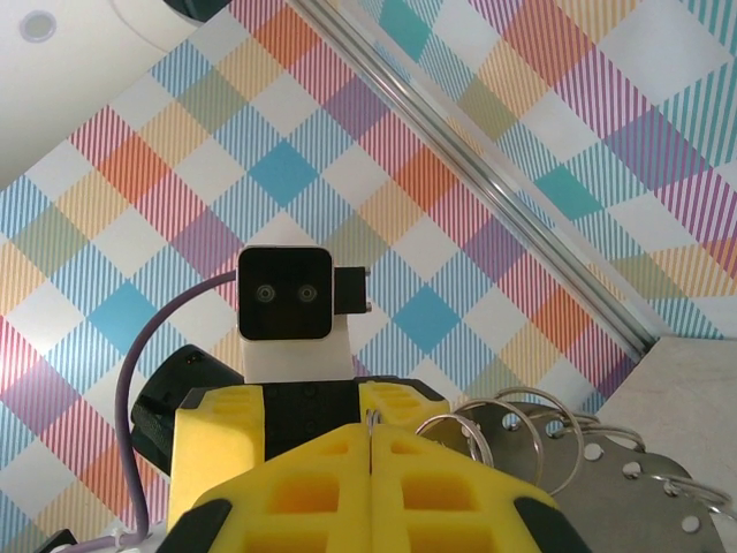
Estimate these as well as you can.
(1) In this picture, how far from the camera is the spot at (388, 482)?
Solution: About 6.8 cm
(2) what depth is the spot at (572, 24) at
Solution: About 46.3 cm
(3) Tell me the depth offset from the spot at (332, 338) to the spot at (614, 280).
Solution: About 54.2 cm
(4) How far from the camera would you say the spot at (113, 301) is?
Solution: About 72.3 cm
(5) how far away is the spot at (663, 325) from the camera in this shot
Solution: About 73.3 cm
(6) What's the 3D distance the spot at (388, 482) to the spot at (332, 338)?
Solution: About 14.0 cm
